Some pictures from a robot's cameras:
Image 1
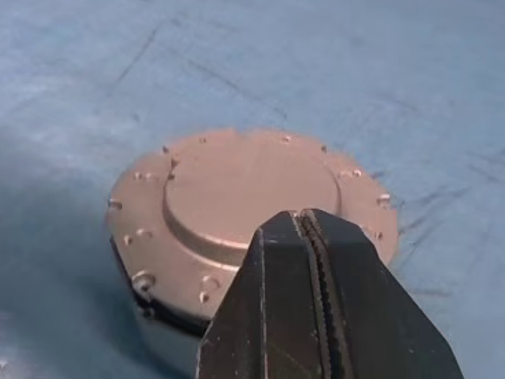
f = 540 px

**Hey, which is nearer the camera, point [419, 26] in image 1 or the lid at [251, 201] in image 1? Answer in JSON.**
{"estimate": "lid at [251, 201] in image 1"}

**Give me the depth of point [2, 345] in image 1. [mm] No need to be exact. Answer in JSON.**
{"estimate_mm": 188}

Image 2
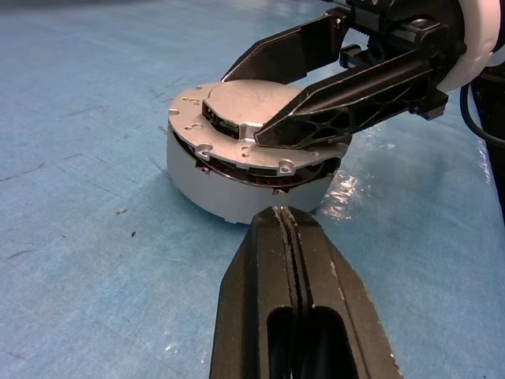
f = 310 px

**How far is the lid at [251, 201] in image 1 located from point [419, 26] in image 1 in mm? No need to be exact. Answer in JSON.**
{"estimate_mm": 222}

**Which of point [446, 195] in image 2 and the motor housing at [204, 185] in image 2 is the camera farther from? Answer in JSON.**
{"estimate": "point [446, 195] in image 2"}

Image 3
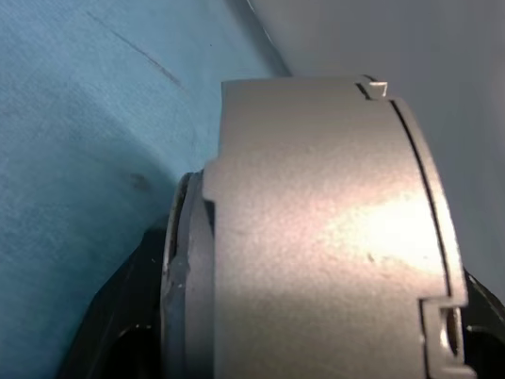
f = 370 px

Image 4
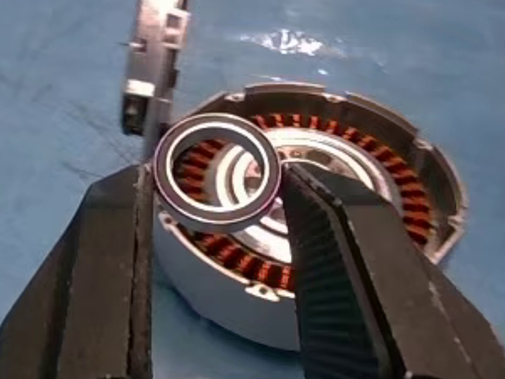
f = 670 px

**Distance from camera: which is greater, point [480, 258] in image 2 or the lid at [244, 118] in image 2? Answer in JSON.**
{"estimate": "point [480, 258] in image 2"}

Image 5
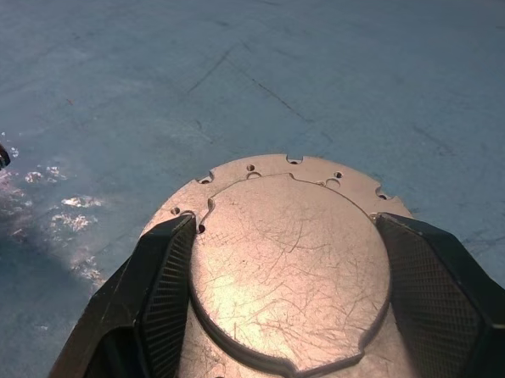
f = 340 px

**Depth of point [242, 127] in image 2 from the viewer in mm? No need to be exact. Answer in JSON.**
{"estimate_mm": 136}

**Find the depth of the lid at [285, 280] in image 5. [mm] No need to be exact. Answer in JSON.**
{"estimate_mm": 89}

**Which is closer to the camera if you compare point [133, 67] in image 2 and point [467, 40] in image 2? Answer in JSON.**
{"estimate": "point [467, 40] in image 2"}

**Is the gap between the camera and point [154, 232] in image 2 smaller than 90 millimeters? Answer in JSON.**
{"estimate": false}

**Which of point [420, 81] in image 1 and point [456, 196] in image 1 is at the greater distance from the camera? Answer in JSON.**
{"estimate": "point [420, 81] in image 1"}

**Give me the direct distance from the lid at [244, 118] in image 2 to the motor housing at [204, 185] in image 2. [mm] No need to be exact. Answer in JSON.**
{"estimate_mm": 35}

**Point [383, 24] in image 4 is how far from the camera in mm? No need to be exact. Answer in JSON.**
{"estimate_mm": 348}

